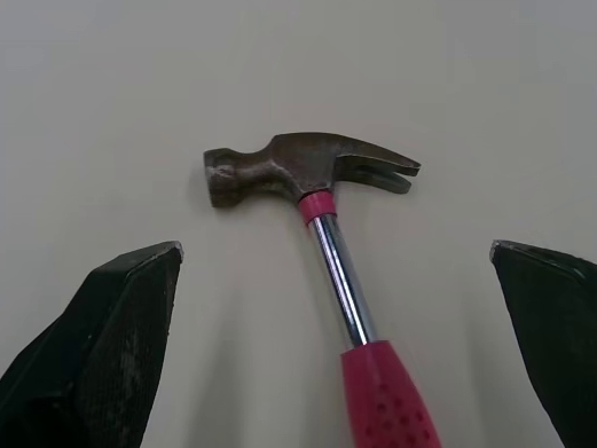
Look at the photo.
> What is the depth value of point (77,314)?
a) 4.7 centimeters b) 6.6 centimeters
b
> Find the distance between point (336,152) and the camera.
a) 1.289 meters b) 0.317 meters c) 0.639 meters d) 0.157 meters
d
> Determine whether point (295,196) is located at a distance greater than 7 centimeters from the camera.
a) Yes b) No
a
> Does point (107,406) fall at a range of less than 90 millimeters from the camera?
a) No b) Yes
b
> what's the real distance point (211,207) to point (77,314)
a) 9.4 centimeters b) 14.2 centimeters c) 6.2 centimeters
a
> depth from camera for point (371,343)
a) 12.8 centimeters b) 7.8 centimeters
a
